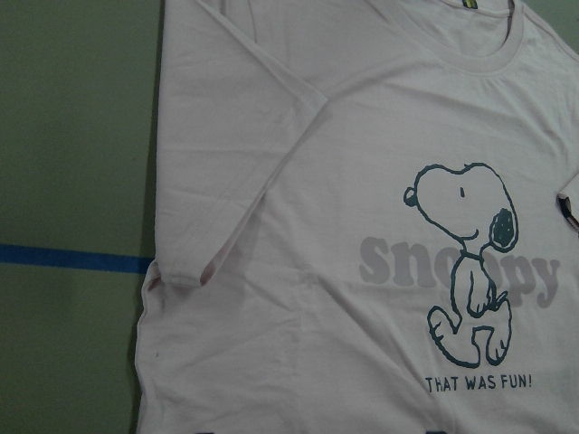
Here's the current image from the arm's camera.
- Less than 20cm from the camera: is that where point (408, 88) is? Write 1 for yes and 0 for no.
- 0
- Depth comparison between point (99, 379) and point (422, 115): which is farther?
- Point (422, 115) lies farther out.
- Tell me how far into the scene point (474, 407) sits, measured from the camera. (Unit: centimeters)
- 32.1cm from the camera.
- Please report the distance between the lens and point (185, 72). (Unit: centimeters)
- 28.6cm or so.
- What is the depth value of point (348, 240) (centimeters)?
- Looks like 30.8cm.
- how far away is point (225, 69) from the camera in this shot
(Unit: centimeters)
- It's about 29.8cm away.
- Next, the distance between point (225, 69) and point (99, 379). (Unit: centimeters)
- Around 21.4cm, point to point.
